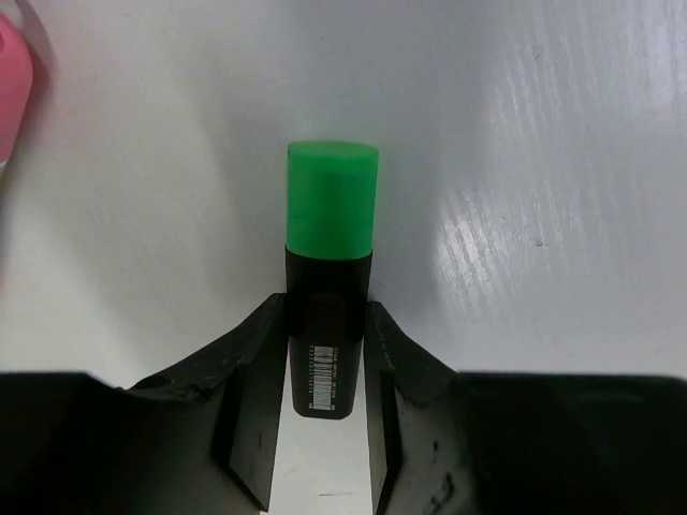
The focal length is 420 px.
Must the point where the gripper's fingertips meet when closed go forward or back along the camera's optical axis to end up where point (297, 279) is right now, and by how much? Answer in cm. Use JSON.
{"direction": "back", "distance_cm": 2.3}

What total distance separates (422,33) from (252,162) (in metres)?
0.060

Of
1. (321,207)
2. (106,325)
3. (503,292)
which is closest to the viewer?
(321,207)

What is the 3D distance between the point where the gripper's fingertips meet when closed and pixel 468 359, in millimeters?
55

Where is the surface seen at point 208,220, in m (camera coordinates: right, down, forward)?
(-0.045, -0.014, 0.141)

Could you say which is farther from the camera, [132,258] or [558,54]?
[132,258]

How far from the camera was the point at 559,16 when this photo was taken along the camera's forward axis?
10.3 centimetres

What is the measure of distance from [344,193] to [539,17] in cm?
6.5

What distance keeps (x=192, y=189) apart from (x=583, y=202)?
120 mm

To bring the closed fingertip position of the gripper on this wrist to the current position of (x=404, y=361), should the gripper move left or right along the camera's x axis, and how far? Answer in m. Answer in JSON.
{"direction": "right", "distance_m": 0.019}

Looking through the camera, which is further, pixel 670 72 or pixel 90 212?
pixel 90 212

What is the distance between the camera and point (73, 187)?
14.2cm

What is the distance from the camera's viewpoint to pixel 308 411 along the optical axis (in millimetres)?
153

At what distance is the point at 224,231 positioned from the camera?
14.2 centimetres

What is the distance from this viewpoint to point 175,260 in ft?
0.492

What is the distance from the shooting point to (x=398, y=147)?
0.401ft

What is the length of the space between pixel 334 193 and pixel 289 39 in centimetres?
4.4

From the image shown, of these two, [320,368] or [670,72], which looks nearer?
[670,72]

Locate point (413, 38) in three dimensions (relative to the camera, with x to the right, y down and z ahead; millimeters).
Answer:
(18, -58, 109)

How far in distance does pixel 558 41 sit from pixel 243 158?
9.2cm

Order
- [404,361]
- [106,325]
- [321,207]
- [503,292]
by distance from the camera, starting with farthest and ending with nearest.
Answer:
[106,325]
[503,292]
[321,207]
[404,361]

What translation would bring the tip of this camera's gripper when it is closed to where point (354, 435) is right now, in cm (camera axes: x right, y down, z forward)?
(1.1, 5.7, 2.9)

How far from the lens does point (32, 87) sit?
12.8cm

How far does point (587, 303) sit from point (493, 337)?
0.032 metres

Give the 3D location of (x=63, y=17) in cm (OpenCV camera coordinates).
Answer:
(-7.9, -6.9, 11.8)

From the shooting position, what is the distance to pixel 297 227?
0.390 ft

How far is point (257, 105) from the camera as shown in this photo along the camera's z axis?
12.2cm
